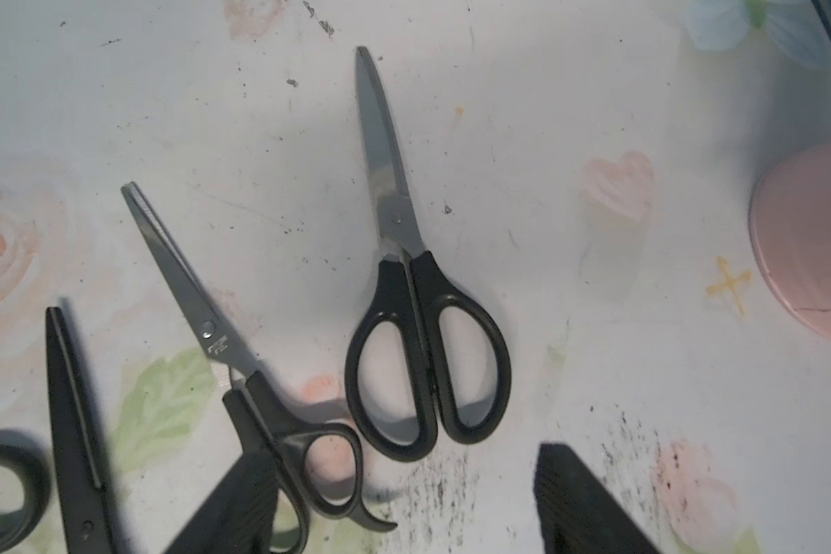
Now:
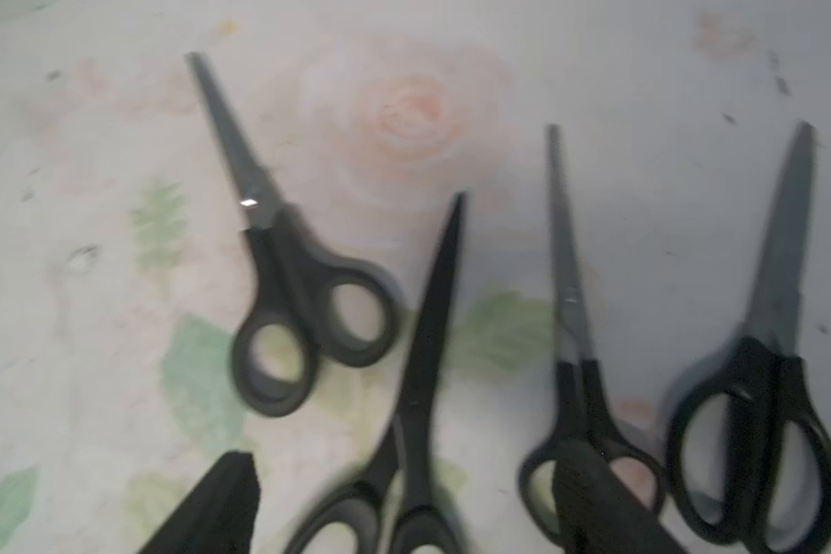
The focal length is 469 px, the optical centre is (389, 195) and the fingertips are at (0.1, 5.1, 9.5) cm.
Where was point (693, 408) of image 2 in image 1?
[359, 353]
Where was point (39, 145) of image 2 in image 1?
out of view
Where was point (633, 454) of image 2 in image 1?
[321, 431]
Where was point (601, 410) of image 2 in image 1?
[279, 412]
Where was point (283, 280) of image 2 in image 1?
out of view
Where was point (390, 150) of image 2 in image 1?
out of view
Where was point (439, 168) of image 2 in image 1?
[28, 294]
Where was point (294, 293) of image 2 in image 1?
out of view
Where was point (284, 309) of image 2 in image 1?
out of view
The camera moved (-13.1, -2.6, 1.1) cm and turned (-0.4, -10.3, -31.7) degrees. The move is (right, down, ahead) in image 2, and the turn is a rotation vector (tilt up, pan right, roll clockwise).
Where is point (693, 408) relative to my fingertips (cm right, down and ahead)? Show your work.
Same point in image 1: (359, 353)
Lens distortion: small
With the camera's turn undone = (359, 353) rotated by (0.4, 10.3, 31.7) degrees = (362, 332)
Disparity in x = 362 - 693 = -331 px
Pixels from centre = 362 - 389 = -27 px
Depth = (focal length · move right - pixels from centre · move ahead) / disparity = (469 · (-13.1) - (-27) · 1.1) / (-331) = (-6143.9 - (-29.7)) / (-331) = -6114.2 / (-331) = 18.5 cm
Right of the camera ≈ 12.0 cm
Down from the camera ≈ 7.8 cm
From the fingertips = (right, down, depth) - fingertips = (12.0, 7.8, 18.5) - (0.1, 5.1, 9.5) = (11.9, 2.7, 9.0) cm
Between the fingers? no
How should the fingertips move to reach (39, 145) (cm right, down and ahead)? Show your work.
Same point in image 1: out of view, so can't triangulate
Estimated depth ≈ 19.2 cm
Right of the camera ≈ -14.4 cm
Down from the camera ≈ -1.9 cm
From the fingertips = (right, down, depth) - fingertips = (-14.4, -1.9, 19.2) - (0.1, 5.1, 9.5) = (-14.5, -7.0, 9.7) cm
Between the fingers? no
